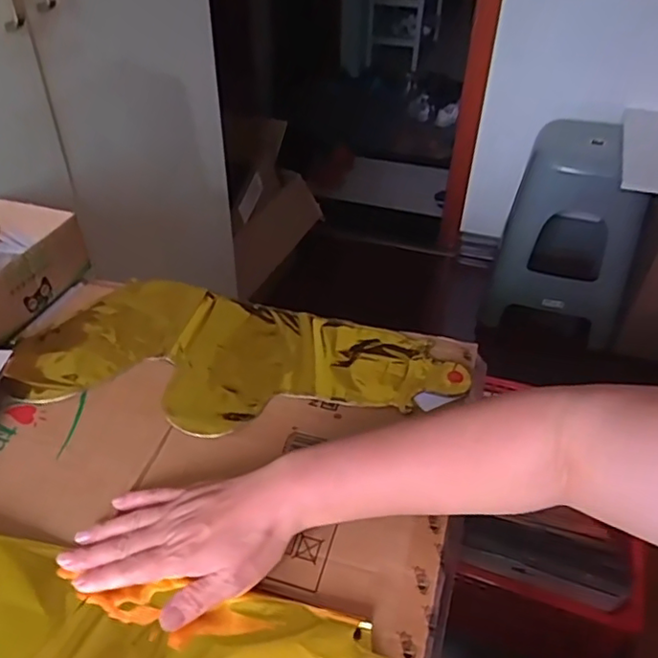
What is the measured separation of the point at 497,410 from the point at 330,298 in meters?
1.715

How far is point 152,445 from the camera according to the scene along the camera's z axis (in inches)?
20.01

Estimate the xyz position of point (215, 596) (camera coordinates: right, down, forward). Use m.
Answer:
(-0.075, 0.179, 0.388)

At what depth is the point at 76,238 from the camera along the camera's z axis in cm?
69.4

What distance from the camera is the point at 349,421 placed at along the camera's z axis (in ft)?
1.834

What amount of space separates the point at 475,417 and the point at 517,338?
187.4 cm

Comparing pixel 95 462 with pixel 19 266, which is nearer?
pixel 95 462

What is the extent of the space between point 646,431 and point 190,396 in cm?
37.2

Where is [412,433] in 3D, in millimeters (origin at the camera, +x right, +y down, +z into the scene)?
(55, 73, 415)

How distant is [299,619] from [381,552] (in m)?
0.084

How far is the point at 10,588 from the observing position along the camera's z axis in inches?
15.76

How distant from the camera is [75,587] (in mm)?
405

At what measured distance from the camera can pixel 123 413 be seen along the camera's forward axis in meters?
0.543

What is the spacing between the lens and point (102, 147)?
121.9 cm

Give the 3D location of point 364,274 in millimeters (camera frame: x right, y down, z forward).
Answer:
(115, -171, 2147)

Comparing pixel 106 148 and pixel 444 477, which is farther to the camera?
pixel 106 148

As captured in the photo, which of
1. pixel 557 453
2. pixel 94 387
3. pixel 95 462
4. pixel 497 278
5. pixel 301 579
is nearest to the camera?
pixel 557 453

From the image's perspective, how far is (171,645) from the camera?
1.267 ft

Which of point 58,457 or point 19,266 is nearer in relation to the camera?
point 58,457

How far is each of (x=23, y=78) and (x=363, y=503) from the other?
688 mm

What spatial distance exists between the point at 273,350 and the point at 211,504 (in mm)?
234

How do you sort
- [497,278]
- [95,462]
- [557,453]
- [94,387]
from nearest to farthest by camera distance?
1. [557,453]
2. [95,462]
3. [94,387]
4. [497,278]

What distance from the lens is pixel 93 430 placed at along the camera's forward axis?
0.526 m
